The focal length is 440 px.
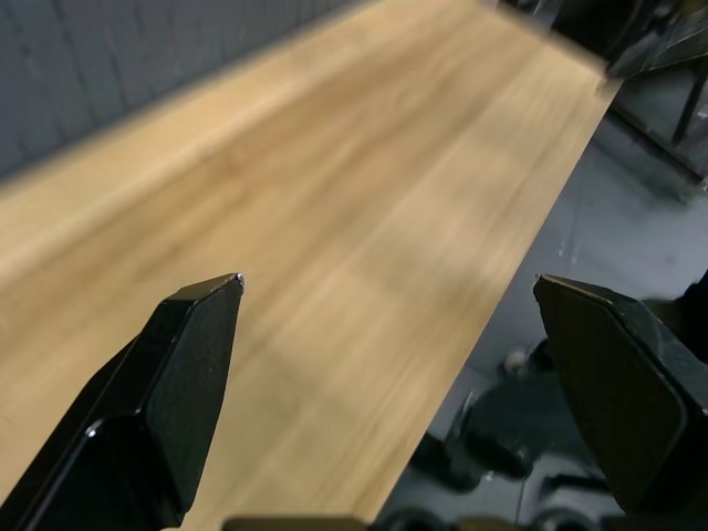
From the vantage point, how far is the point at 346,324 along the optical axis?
0.892 ft

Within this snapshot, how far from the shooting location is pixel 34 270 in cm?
25.3

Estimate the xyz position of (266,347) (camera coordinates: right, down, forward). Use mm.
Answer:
(-51, 47, 252)

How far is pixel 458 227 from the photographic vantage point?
1.111 ft

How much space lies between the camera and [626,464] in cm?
7.2

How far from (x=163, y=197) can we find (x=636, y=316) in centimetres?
29.3

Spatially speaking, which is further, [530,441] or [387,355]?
[530,441]

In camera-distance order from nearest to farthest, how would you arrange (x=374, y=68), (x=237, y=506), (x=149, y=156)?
(x=237, y=506) < (x=149, y=156) < (x=374, y=68)

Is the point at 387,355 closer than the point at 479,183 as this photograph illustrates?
Yes

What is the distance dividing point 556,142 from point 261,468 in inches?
15.68

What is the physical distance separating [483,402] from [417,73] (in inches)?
15.25

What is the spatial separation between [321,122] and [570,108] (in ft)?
0.936

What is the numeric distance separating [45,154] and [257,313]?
0.176 metres

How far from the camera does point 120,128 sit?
0.316m

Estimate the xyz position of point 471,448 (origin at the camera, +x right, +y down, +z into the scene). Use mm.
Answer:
(152, 233, 557)

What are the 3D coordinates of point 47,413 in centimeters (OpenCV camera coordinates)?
(-15.1, 7.2, 21.2)

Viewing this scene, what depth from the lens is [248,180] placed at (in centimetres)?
32.4

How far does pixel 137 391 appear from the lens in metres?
0.061

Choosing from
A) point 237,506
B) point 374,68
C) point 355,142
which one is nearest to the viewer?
point 237,506

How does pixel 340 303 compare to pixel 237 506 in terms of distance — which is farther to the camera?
pixel 340 303

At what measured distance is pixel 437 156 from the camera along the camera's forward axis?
0.383 meters

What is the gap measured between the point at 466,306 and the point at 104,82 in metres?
0.285

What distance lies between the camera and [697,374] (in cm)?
6.4
